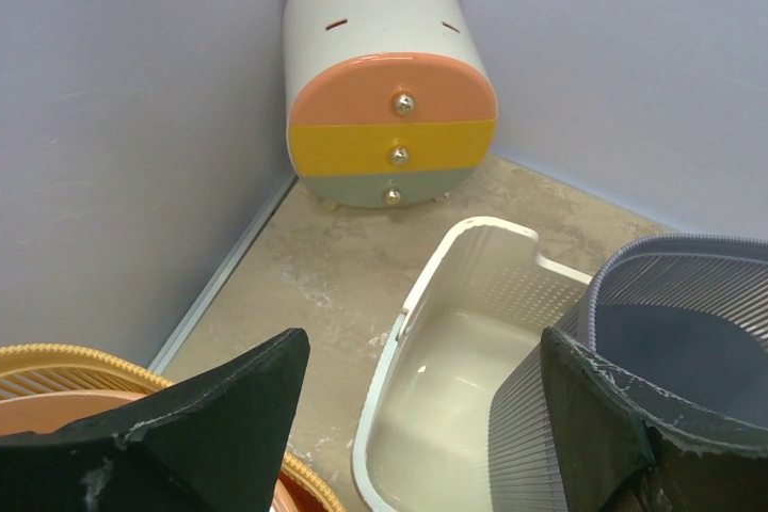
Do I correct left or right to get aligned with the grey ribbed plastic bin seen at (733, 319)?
Right.
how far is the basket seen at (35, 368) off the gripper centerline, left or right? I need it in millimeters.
187 millimeters left.
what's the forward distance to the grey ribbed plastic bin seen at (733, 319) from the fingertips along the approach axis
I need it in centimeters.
14.6 centimeters.
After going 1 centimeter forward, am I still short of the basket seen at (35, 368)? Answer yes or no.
Yes.
